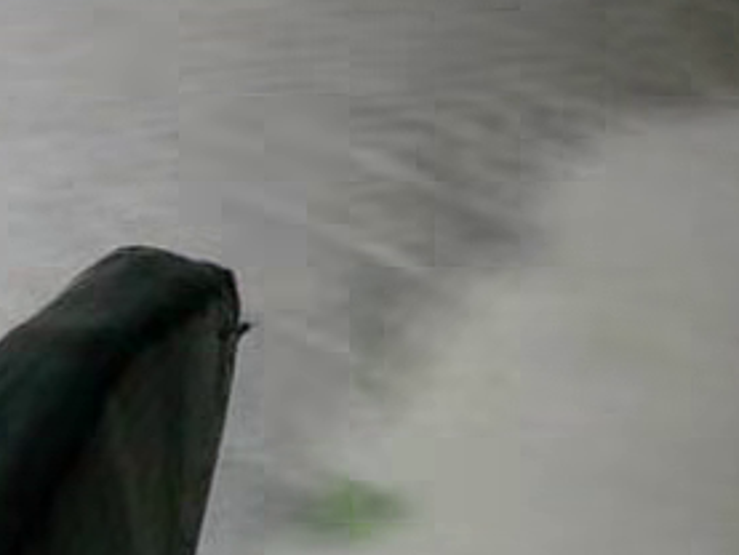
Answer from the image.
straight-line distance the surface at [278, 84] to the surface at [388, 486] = 0.593 meters.
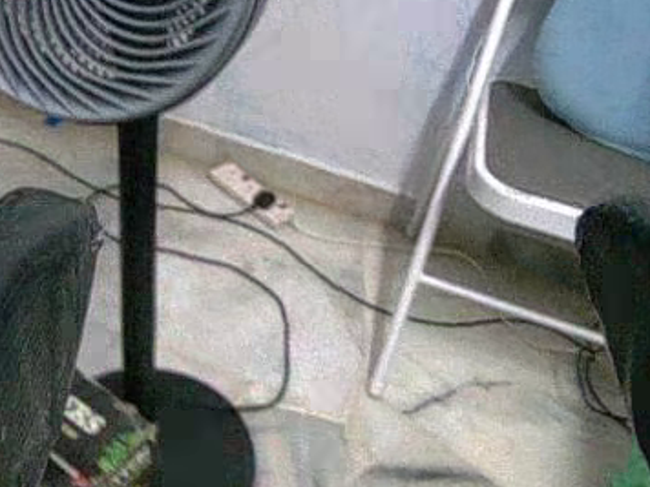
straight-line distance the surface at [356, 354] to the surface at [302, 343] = 0.082 meters.
